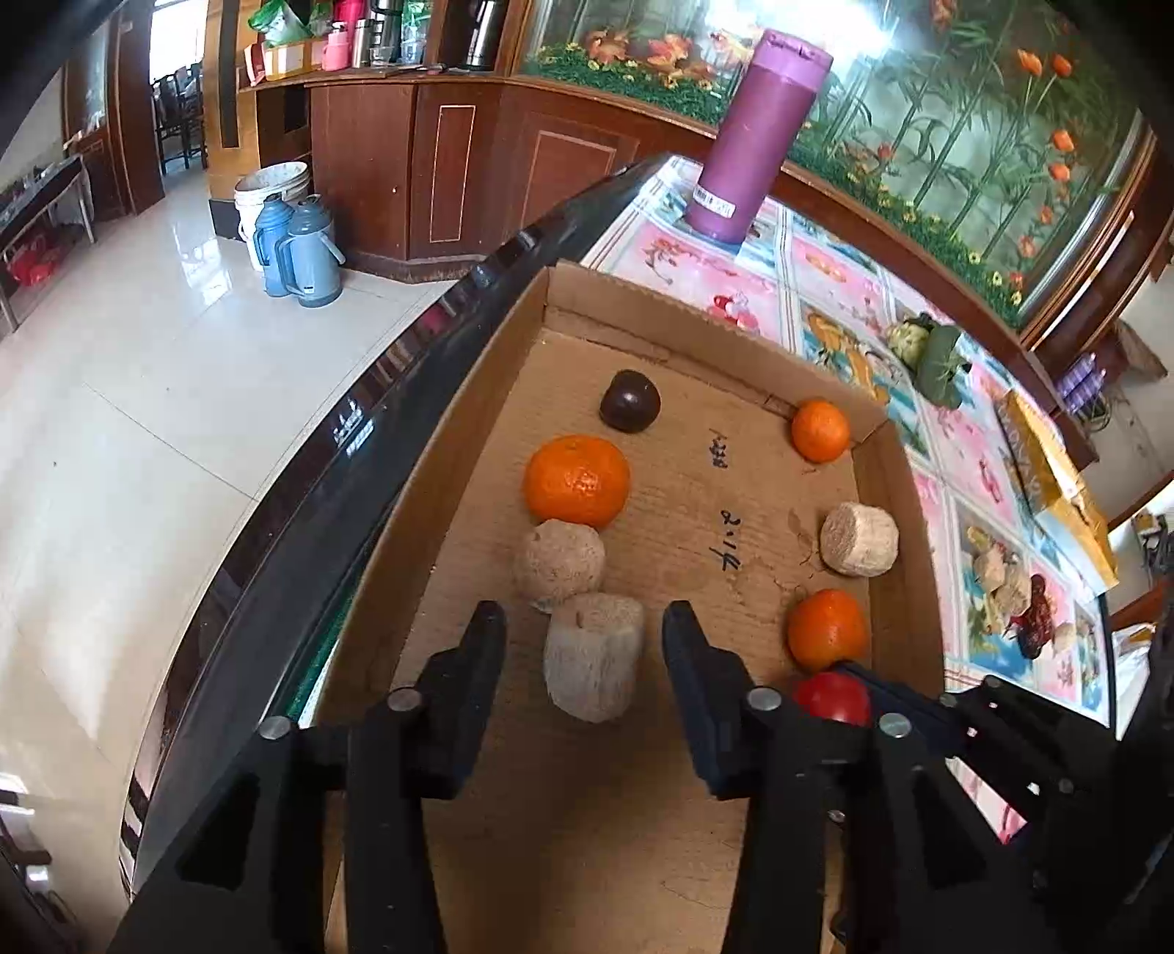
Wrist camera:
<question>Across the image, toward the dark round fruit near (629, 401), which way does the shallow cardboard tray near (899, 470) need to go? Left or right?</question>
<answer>left</answer>
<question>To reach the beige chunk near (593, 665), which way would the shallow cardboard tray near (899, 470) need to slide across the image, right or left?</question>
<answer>left</answer>
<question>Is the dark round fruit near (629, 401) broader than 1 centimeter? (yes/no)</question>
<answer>yes</answer>
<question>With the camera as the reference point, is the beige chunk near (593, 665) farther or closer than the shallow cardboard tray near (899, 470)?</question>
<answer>closer</answer>
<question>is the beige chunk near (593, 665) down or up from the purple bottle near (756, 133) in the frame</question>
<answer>down</answer>
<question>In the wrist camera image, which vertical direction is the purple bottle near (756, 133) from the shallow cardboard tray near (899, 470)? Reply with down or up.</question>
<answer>up</answer>
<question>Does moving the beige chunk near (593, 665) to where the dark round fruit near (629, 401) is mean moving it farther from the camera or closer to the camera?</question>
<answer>farther</answer>
